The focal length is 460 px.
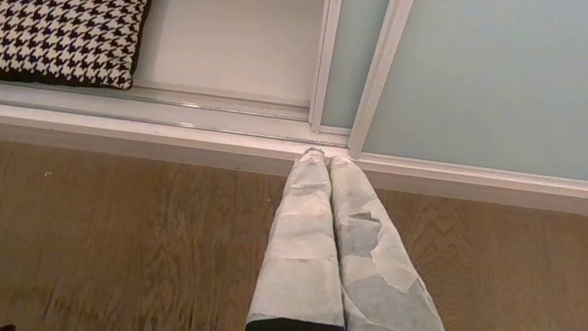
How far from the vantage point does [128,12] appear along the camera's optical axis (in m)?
0.729

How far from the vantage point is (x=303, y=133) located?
745 mm

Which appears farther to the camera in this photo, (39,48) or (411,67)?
(39,48)

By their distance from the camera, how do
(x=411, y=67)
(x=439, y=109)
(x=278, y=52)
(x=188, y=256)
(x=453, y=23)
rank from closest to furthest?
(x=453, y=23) < (x=411, y=67) < (x=439, y=109) < (x=188, y=256) < (x=278, y=52)

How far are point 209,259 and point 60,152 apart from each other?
12.95 inches

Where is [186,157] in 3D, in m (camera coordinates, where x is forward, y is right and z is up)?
(0.774, -0.183, 0.013)

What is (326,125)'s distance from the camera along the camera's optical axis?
73.1cm

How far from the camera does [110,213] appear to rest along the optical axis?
0.732 metres

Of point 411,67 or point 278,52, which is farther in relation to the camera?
point 278,52

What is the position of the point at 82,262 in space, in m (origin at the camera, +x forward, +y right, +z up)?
(0.690, -0.329, -0.151)

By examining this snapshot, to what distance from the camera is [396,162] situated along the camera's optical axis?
731mm

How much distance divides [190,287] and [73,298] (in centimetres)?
17.4

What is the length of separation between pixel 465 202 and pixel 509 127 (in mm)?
188

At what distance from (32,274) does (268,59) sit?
1.689ft

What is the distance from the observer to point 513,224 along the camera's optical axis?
0.777m

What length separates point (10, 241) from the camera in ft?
2.290

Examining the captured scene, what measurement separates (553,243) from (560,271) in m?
0.048

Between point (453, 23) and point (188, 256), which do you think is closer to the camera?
point (453, 23)

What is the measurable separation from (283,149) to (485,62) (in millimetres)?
321

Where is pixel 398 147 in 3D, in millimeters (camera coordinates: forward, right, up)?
(708, 160, 27)

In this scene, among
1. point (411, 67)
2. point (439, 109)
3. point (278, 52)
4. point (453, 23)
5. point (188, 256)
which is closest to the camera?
point (453, 23)

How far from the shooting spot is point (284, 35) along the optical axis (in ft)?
2.722

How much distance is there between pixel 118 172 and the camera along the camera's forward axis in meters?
0.769
